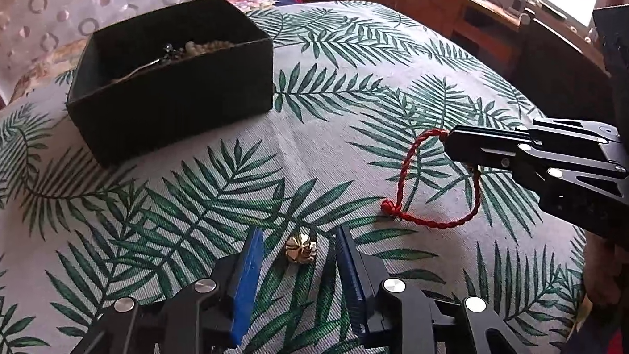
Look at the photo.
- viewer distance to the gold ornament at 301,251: 12.4 centimeters.
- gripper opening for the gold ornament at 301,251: 1.5 centimeters.
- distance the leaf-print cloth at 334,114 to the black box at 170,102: 11.3 centimeters.
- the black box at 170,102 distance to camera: 14.5 centimeters.
